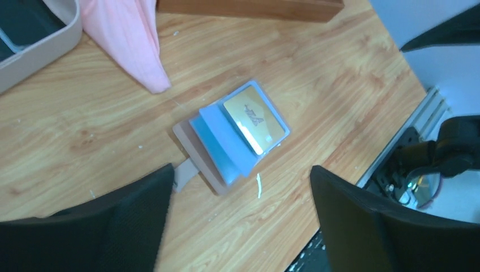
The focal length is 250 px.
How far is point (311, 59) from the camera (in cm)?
45.6
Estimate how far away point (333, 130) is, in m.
0.432
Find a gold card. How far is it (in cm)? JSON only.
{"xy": [254, 118], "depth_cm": 34.1}
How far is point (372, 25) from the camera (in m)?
0.587
